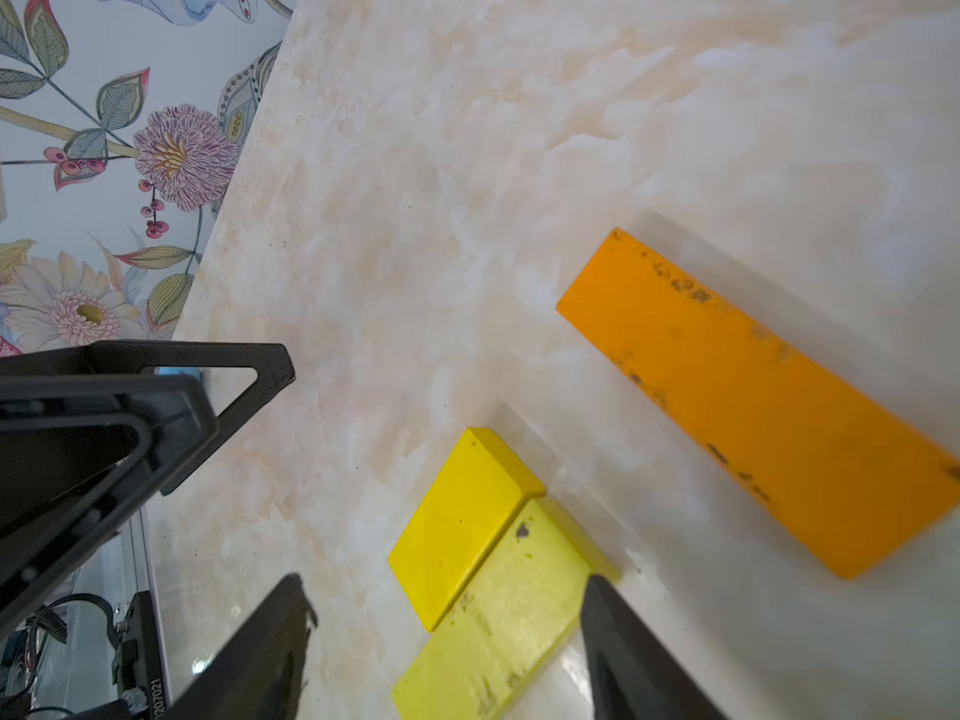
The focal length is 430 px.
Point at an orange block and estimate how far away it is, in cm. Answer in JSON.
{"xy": [845, 472], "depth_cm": 8.3}
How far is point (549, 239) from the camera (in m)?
0.154
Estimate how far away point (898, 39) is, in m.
0.099
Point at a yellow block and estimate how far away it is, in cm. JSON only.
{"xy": [486, 483], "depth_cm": 13.7}
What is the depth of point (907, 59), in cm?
9.8
